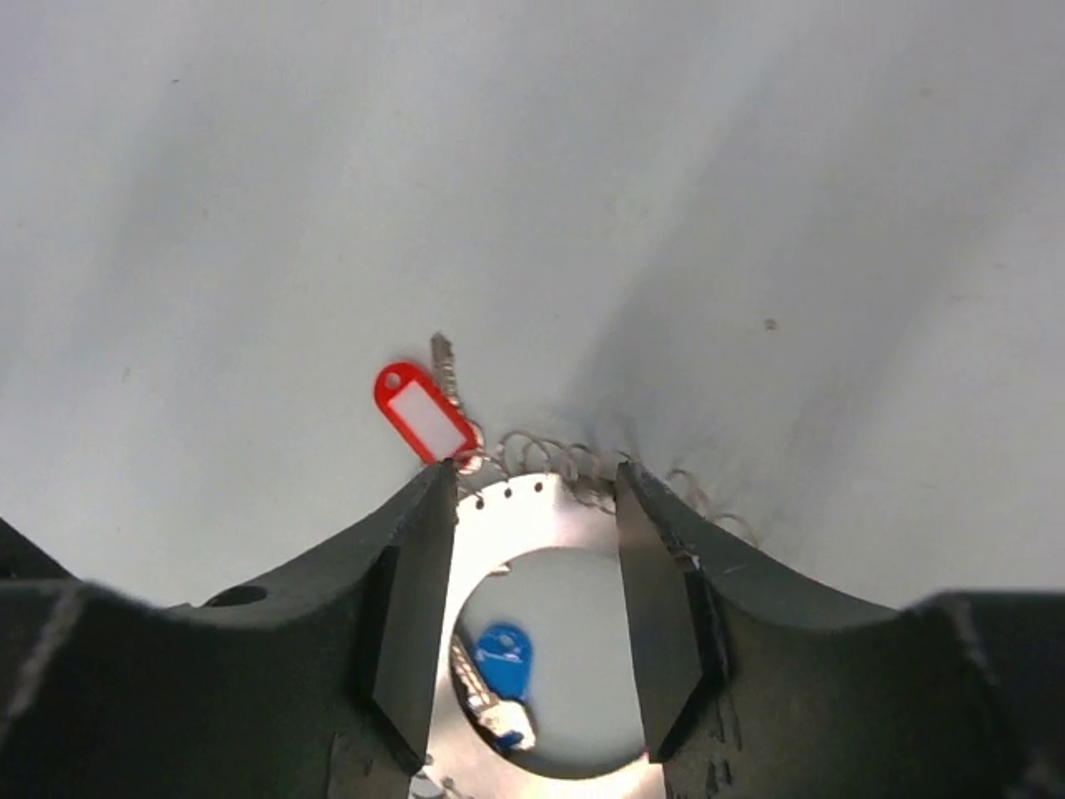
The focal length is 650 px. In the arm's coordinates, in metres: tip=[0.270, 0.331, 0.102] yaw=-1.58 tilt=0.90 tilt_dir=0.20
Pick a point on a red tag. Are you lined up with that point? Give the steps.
Red tag: pixel (425, 415)
Going straight down, the gripper lands at: (598, 446)
Error right in the image ≈ -0.065 m
Error up in the image ≈ 0.011 m
Image right, in the arm's axes = (cos(yaw), sin(yaw)) = (cos(-1.58), sin(-1.58)) = (-0.009, -1.000)
Image up, in the arm's axes = (-sin(yaw), cos(yaw)) = (1.000, -0.009)
Move = error right × image right + error up × image up = -0.065 × (-0.009, -1.000) + 0.011 × (1.000, -0.009) = (0.012, 0.065) m
Goal = tip + move = (0.270, 0.331) + (0.012, 0.065) = (0.282, 0.396) m
Distance to move = √(0.012² + 0.065²) = 0.066 m
Lined up (within 0.02 m)? 0.066 ≥ 0.02, so no
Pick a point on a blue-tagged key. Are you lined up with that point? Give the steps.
Blue-tagged key: pixel (500, 663)
Going straight down, the gripper lands at: (598, 446)
Error right in the image ≈ -0.037 m
Error up in the image ≈ -0.081 m
Image right, in the arm's axes = (cos(yaw), sin(yaw)) = (cos(-1.58), sin(-1.58)) = (-0.009, -1.000)
Image up, in the arm's axes = (-sin(yaw), cos(yaw)) = (1.000, -0.009)
Move = error right × image right + error up × image up = -0.037 × (-0.009, -1.000) + (-0.081) × (1.000, -0.009) = (-0.081, 0.038) m
Goal = tip + move = (0.270, 0.331) + (-0.081, 0.038) = (0.189, 0.369) m
Distance to move = √((-0.081)² + 0.038²) = 0.089 m
Lined up (within 0.02 m)? 0.089 ≥ 0.02, so no
